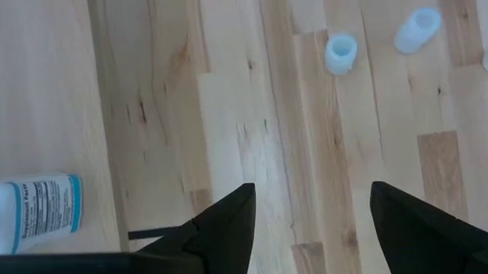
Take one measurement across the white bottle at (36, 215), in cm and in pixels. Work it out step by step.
True size ≈ 4.7 cm
Endpoints: (36, 177), (36, 243)
Size in the image = 243 - 177 = 66 px
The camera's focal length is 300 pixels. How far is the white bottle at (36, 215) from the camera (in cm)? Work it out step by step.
Distance from the camera = focal length * true size / size in the image = 300 * 4.7 / 66 = 21.4 cm
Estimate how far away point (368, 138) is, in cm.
36.4
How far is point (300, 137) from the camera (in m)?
0.372
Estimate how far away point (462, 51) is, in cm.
35.1
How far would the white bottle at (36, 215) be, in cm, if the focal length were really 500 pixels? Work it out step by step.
Distance from the camera = focal length * true size / size in the image = 500 * 4.7 / 66 = 35.6 cm
